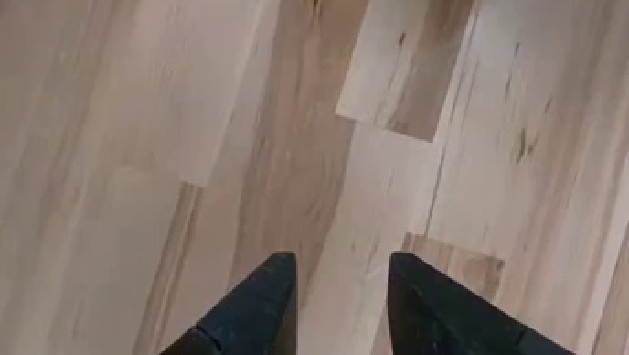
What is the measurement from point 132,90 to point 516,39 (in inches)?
6.72

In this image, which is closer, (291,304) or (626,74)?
(291,304)

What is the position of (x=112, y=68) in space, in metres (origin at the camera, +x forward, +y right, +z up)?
(0.265, -0.092, 0.049)

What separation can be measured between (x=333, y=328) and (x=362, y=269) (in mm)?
28

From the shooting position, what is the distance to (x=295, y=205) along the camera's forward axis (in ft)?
0.847

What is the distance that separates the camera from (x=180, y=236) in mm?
260

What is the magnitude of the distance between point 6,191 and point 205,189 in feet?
0.302

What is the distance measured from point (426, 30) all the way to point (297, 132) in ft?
0.237

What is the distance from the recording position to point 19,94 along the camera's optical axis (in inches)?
10.49

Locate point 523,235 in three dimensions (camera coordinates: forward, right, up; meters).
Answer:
(0.253, 0.088, -0.024)

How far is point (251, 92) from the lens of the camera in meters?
0.262

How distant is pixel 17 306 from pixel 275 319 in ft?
0.748

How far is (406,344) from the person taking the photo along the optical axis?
0.092 metres

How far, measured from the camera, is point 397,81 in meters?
0.260

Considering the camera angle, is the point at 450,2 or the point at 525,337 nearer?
the point at 525,337

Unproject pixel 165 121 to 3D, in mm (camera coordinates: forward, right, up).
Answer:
(263, -67, 25)

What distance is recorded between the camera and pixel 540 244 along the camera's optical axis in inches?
9.96

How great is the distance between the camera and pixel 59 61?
266 mm

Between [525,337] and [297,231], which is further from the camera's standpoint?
[297,231]

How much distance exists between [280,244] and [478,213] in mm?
86

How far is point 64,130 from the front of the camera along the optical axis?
0.265 m
